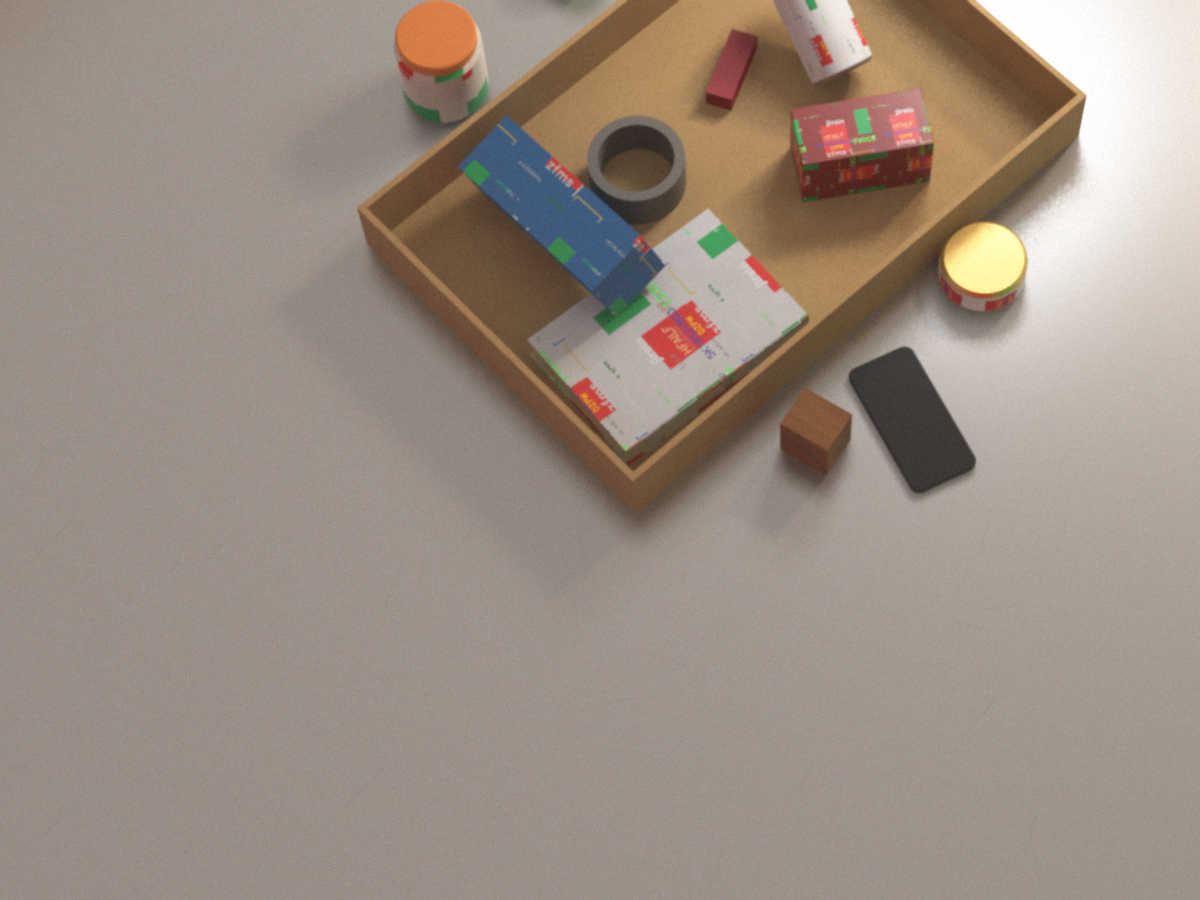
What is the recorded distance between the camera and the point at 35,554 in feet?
8.841

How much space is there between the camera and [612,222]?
2681mm

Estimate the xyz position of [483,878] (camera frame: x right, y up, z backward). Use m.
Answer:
(-0.105, -0.386, -2.539)

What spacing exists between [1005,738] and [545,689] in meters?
0.424

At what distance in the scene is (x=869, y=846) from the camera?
253.2 cm

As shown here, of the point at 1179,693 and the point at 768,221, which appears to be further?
the point at 768,221

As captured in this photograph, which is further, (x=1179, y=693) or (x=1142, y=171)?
(x=1142, y=171)

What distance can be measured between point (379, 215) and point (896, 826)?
2.572 feet

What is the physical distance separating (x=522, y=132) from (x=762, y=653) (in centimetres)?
56.4

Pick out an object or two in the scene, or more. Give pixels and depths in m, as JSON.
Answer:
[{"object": "can", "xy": [982, 266], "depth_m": 2.726}, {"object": "phone", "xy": [912, 419], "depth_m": 2.693}]

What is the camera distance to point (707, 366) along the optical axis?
8.847 feet

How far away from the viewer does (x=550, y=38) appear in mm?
2901

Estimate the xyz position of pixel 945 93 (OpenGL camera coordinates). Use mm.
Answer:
(349, 360, -2845)

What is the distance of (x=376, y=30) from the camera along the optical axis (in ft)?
9.571

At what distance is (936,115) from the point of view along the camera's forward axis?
2835mm

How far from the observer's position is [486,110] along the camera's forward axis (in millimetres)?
2783

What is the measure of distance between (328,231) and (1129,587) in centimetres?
86.3
